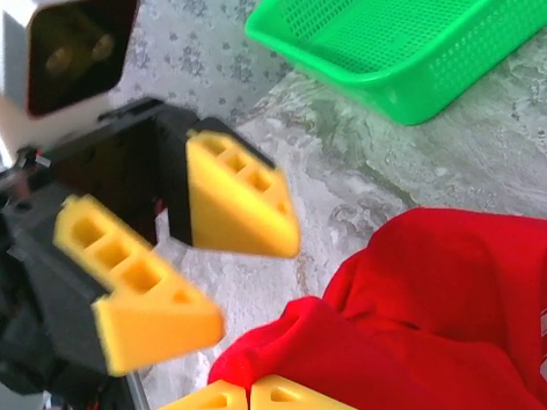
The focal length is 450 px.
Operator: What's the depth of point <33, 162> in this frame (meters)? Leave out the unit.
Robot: 0.162
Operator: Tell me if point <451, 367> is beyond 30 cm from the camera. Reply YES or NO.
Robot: NO
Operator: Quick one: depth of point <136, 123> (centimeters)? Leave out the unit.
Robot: 18.6
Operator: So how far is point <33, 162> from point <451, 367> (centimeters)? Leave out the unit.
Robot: 22.6
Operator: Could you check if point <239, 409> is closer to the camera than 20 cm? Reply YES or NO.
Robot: YES
